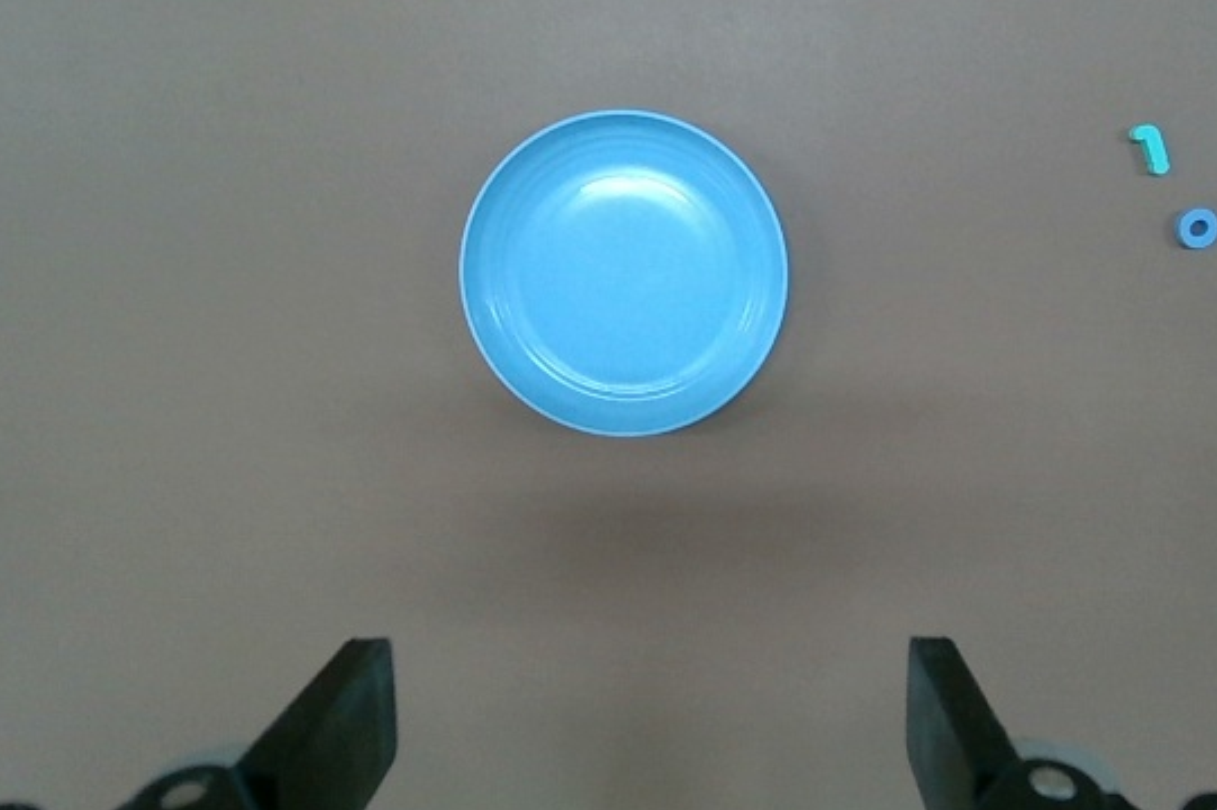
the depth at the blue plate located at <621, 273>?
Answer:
54.3 cm.
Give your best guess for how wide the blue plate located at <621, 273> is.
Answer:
19.8 cm.
